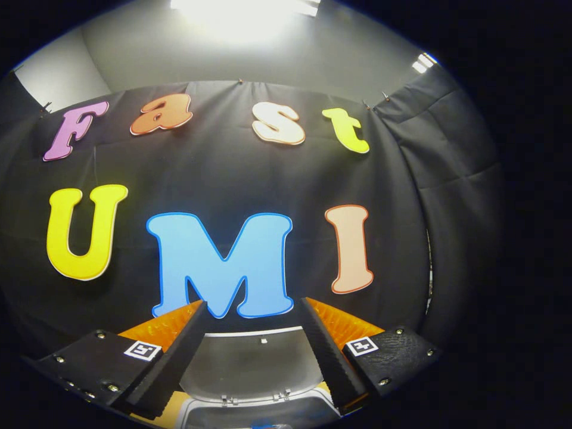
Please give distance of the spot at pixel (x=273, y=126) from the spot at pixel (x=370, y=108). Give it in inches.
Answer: Somewhere around 24.2 inches.
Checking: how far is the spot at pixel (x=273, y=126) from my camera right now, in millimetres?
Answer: 549 millimetres or so.
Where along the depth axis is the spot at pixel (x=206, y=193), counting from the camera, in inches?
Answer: It's about 16.6 inches away.
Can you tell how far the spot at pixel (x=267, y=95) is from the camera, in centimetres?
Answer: Close to 58.3 centimetres.
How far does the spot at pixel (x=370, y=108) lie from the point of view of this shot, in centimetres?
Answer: 76.4 centimetres from the camera.
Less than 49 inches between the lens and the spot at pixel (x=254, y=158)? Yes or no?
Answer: Yes.
